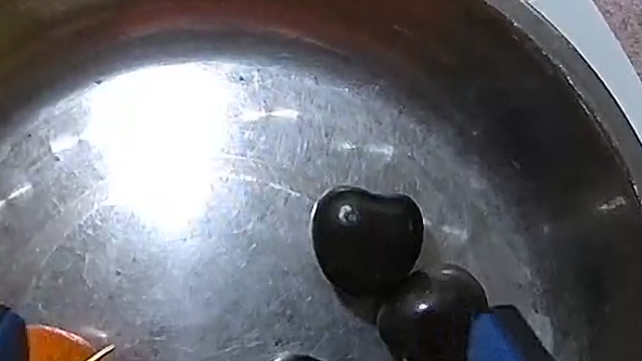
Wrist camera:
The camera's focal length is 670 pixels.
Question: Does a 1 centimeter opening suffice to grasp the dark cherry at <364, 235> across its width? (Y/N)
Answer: N

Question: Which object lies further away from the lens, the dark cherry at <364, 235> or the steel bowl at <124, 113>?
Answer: The steel bowl

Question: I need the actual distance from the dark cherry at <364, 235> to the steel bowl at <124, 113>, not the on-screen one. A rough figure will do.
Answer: 3 inches

